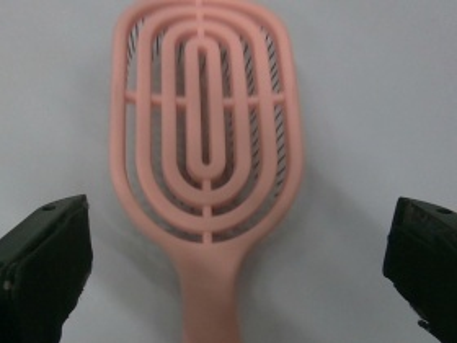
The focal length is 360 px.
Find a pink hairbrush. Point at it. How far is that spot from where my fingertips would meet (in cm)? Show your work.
Where the fingertips would meet: at (229, 216), depth ≈ 11.2 cm
Pink hairbrush: at (208, 154), depth ≈ 14.0 cm
Ahead = object depth - fingertip depth = 14.0 - 11.2 = 2.8 cm
Right of the fingertips ≈ -0.6 cm
Down from the fingertips ≈ -2.3 cm
Straight-line distance = sqrt(ahead^2 + right^2 + down^2) = sqrt(2.8^2 + (-0.6)^2 + (-2.3)^2) = 3.7 cm
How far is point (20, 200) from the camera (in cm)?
15.6
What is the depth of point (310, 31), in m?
0.19
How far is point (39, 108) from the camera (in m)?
0.17
